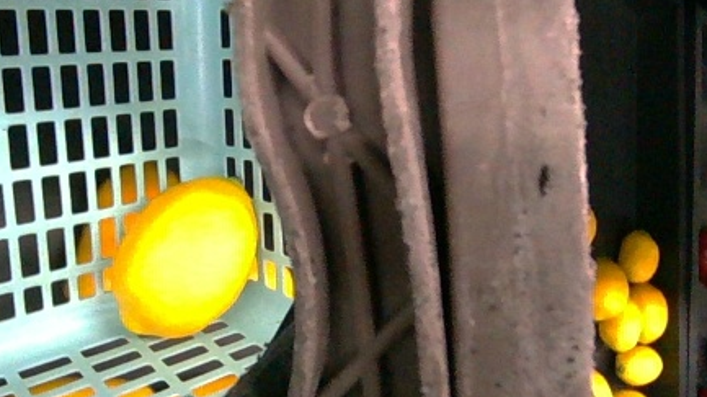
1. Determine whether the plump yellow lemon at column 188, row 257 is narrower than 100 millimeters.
Yes.
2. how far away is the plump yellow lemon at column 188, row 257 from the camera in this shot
I'd estimate 32.1 centimeters.
